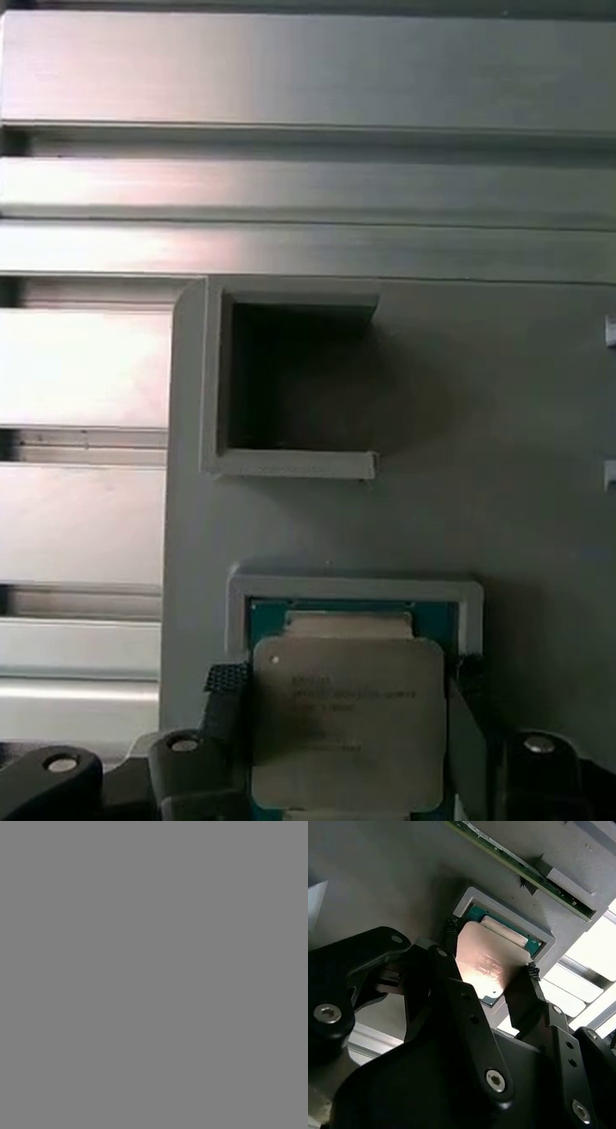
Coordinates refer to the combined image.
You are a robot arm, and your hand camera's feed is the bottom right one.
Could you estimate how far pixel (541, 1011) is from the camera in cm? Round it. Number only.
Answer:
12
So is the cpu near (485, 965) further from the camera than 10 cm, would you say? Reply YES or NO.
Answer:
YES
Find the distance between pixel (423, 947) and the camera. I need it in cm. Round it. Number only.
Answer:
12
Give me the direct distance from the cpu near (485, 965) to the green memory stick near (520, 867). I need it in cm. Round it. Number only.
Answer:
5
